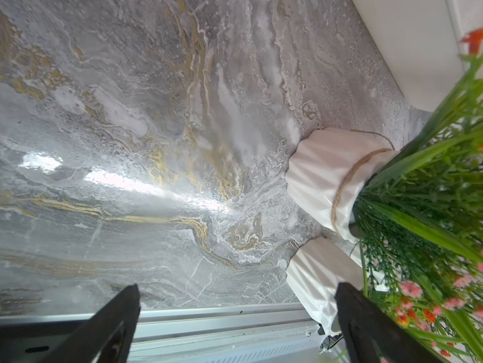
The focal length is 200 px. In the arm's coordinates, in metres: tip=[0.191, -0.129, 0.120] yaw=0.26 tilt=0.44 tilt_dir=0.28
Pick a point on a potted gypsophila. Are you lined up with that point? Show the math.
Potted gypsophila: at (437, 201)
Going straight down, the gripper lands at: (187, 185)
Gap right in the image: about 0.115 m
Gap up in the image: about 0.026 m (as if seen from straight overhead; perspective puts the point's pixel below the landing spot)
Image right, in the arm's axes = (cos(yaw), sin(yaw)) = (cos(0.26), sin(0.26)) = (0.966, 0.257)
Image up, in the arm's axes = (-sin(yaw), cos(yaw)) = (-0.257, 0.966)
Move = gap right * image right + gap up * image up = 0.115 * (0.966, 0.257) + 0.026 * (-0.257, 0.966) = (0.104, 0.055) m
Goal = tip + move = (0.191, -0.129) + (0.104, 0.055) = (0.295, -0.074) m
Length of the move = sqrt(0.104^2 + 0.055^2) = 0.118 m
Lined up (within 0.02 m)? 0.118 >= 0.02, so no
